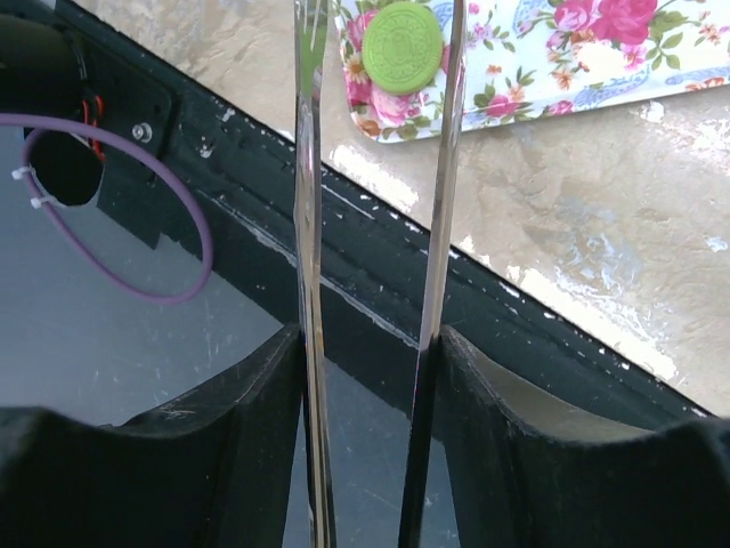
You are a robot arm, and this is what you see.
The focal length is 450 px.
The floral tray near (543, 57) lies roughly 0.166 m from the fingertips.
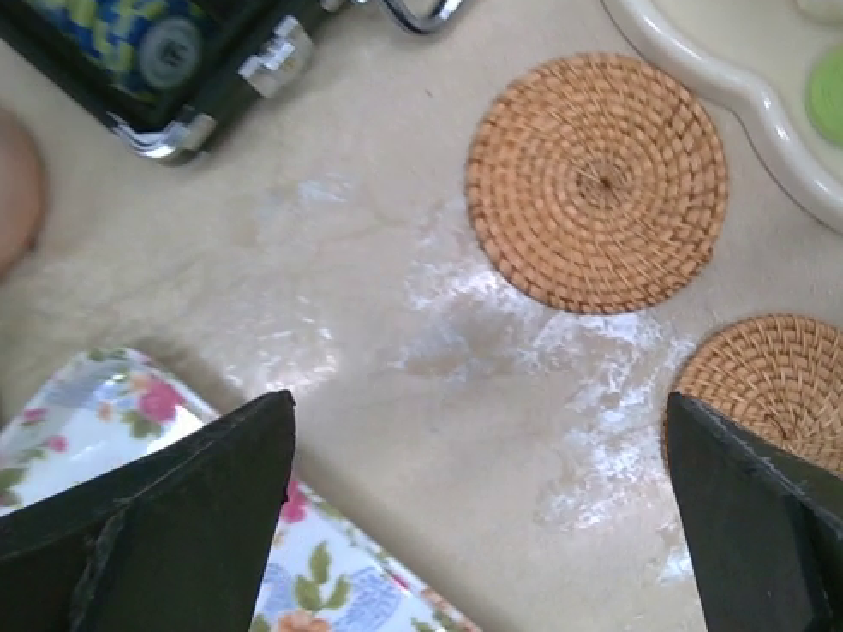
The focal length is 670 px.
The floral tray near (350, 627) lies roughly 0.166 m from the fingertips.
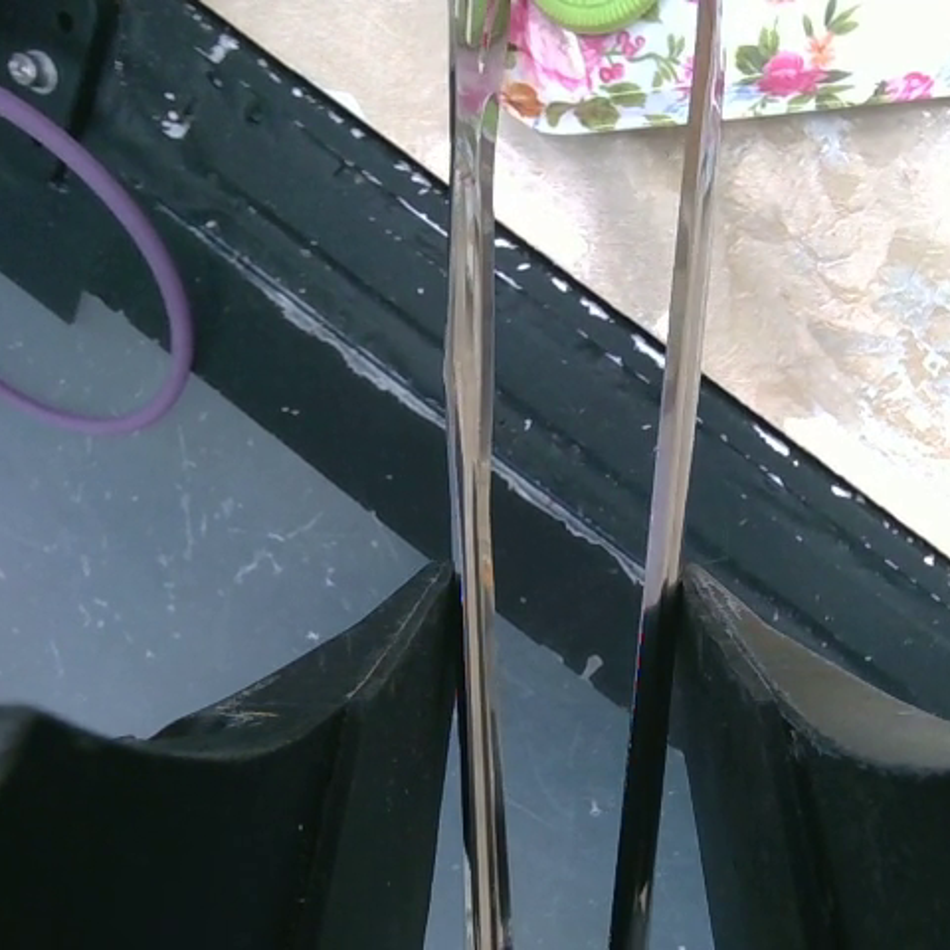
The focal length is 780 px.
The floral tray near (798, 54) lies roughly 0.148 m from the fingertips.
